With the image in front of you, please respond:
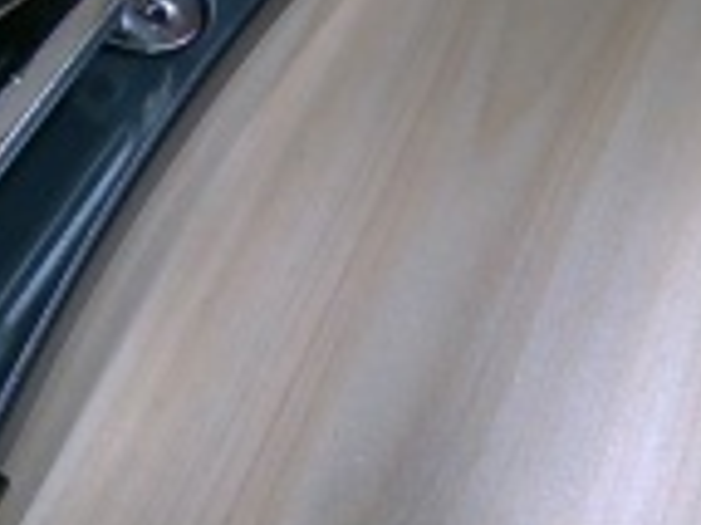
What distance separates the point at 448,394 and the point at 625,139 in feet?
0.224

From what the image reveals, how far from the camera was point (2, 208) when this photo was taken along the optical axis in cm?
17.7

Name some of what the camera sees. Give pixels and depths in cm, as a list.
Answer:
- stapler [26, 213]: 17.7 cm

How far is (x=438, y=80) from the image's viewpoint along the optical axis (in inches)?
8.65

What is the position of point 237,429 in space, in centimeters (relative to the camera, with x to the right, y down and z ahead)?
(-1.9, 2.9, 18.2)

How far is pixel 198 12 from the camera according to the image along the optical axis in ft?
0.652

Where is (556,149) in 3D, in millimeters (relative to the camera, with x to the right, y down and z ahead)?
(41, -22, 217)

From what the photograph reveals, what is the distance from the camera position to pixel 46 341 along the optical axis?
0.559 feet

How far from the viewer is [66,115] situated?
0.609ft

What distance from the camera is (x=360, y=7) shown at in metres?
0.224

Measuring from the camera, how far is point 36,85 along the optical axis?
0.162 m

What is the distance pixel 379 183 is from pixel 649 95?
62mm

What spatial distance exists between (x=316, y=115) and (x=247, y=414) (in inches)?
2.46

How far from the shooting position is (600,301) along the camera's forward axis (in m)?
0.203

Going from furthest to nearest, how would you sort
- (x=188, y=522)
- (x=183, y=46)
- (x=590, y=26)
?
(x=590, y=26) → (x=183, y=46) → (x=188, y=522)

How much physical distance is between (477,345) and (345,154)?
0.045m

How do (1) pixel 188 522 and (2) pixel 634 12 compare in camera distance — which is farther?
(2) pixel 634 12

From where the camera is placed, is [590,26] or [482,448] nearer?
[482,448]
